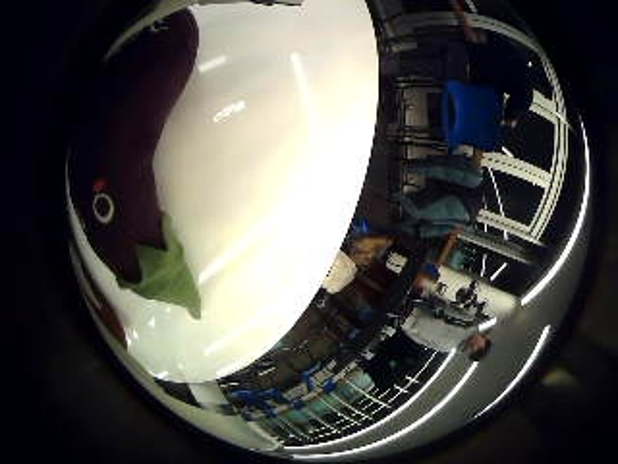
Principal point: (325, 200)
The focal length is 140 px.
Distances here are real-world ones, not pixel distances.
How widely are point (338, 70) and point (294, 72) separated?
2.13 inches

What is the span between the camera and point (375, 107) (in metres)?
0.172

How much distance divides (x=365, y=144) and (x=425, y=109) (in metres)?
2.283

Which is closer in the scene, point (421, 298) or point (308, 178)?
point (308, 178)

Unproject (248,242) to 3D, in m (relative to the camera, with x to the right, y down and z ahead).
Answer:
(-0.069, 0.041, 0.113)

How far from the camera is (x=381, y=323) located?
62.5 cm

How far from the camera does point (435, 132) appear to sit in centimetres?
135.4

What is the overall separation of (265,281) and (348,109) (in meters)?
0.207

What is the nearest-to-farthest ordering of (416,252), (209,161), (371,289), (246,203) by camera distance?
(209,161) < (246,203) < (416,252) < (371,289)

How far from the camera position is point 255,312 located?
13.4 cm

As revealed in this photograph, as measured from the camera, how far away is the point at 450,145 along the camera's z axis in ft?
2.673

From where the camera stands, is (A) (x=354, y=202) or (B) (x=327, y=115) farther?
(A) (x=354, y=202)

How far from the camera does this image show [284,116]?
0.345 feet

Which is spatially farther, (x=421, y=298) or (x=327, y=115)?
(x=421, y=298)

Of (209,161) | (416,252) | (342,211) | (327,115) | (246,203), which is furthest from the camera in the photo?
(416,252)

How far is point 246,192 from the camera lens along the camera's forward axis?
10.3cm

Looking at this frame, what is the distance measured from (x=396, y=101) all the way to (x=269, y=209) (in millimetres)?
2202

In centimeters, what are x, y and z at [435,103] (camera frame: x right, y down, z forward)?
(147.3, -125.8, 144.1)

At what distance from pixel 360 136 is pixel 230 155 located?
14.1cm

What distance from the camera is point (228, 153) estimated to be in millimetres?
87

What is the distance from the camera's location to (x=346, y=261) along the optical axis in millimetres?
1109

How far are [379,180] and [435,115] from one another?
1.300 meters

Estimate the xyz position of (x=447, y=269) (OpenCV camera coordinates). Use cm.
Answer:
(238.5, 147.4, 212.7)
